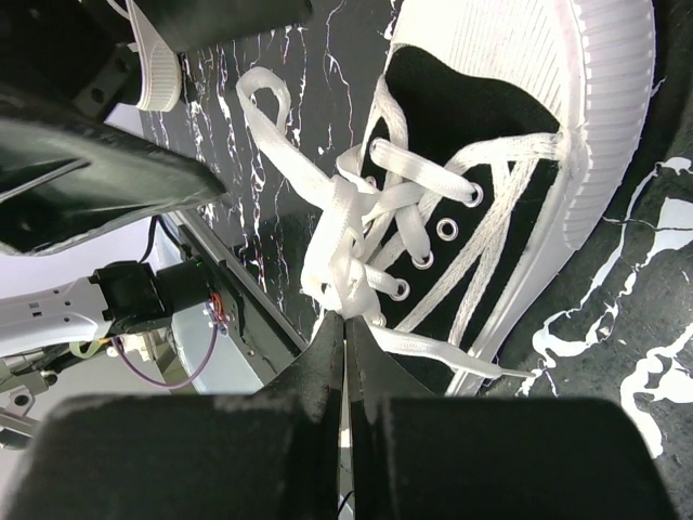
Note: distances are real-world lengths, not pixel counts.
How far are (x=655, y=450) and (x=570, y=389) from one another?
0.037 meters

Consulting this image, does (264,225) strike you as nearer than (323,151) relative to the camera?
No

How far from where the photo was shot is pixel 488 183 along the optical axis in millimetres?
143

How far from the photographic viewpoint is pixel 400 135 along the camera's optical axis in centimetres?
15.9

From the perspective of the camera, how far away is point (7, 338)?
1.371ft

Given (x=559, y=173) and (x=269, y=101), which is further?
(x=269, y=101)

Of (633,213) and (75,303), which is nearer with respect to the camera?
(633,213)

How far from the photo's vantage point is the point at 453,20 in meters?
0.140

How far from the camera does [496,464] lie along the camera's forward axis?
0.101 ft

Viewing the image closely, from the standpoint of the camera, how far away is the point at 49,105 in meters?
0.110

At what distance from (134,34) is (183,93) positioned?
0.074 m

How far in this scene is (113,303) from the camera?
1.603 feet

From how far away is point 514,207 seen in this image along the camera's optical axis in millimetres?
141

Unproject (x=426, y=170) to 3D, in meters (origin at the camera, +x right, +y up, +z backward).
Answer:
(0.027, 0.034, -0.152)

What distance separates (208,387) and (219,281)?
40.0cm

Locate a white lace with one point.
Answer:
[329, 265]

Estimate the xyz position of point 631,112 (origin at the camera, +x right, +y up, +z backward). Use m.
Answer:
(0.086, 0.047, -0.128)

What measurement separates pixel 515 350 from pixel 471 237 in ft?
0.295
